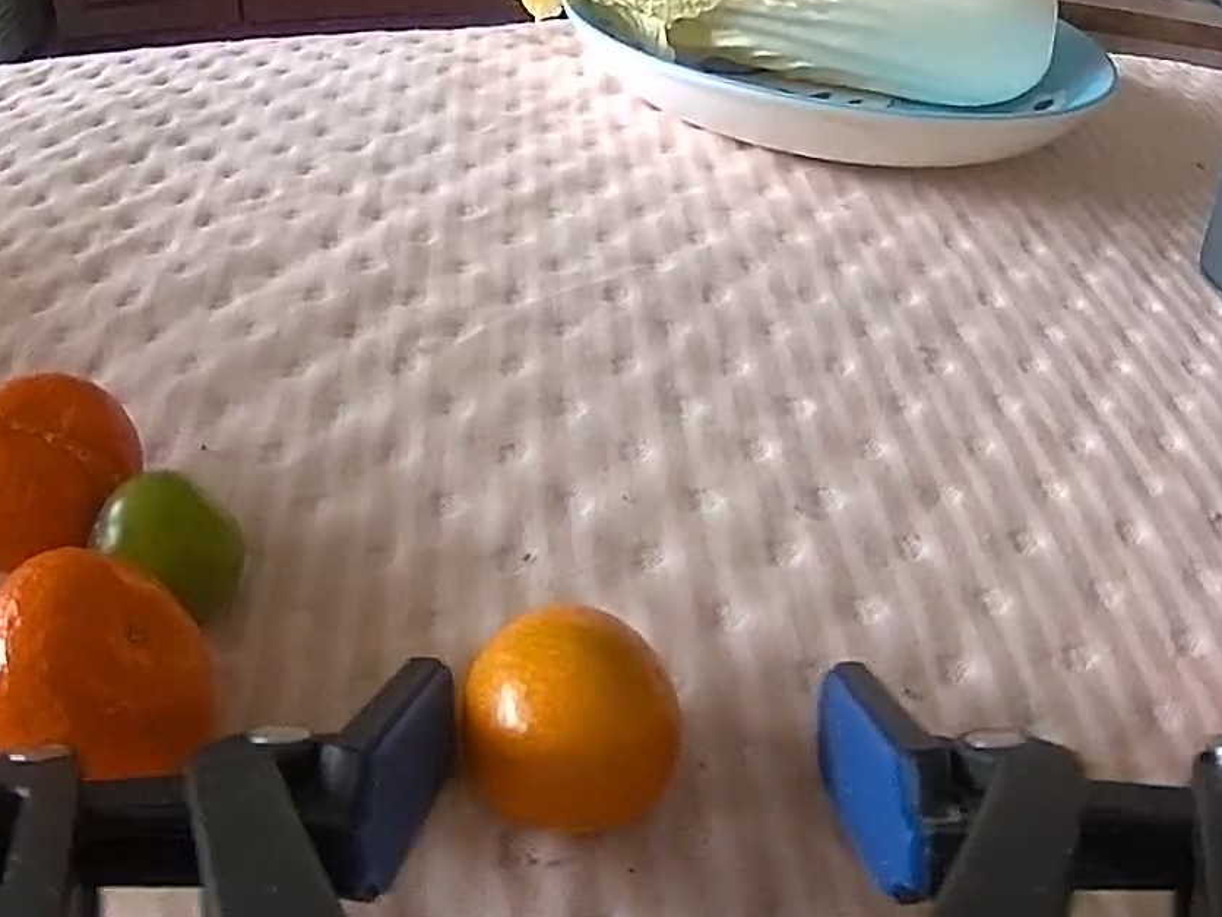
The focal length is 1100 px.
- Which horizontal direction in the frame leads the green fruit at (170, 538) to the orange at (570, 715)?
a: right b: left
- a
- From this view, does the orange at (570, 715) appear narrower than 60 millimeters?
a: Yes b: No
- a
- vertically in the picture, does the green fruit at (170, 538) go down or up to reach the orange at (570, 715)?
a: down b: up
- a
